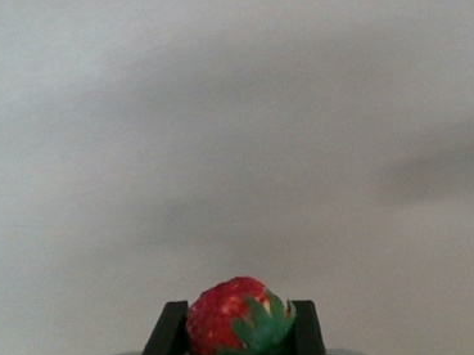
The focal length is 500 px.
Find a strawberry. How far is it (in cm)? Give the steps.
Location: (239, 326)
Edges: (189, 338), (292, 338)
Apparent size = 292 − 189 = 103 px
Physical size ≈ 2.9 cm
Depth = focal length × physical size ÷ apparent size = 500 × 2.9 ÷ 103 = 14.1 cm
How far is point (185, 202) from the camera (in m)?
0.28
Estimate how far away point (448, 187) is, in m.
0.24
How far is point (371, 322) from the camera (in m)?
0.27
